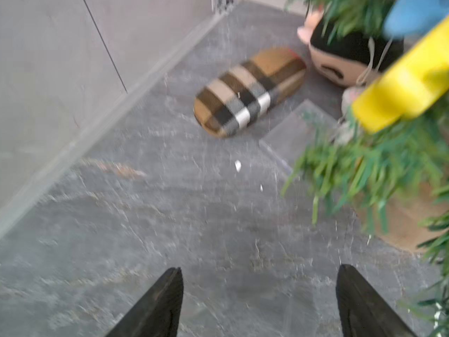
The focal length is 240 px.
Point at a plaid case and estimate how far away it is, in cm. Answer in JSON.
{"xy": [240, 95], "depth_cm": 25.7}
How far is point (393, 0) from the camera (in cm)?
12.7
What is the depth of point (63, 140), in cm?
29.8
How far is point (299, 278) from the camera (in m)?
0.191
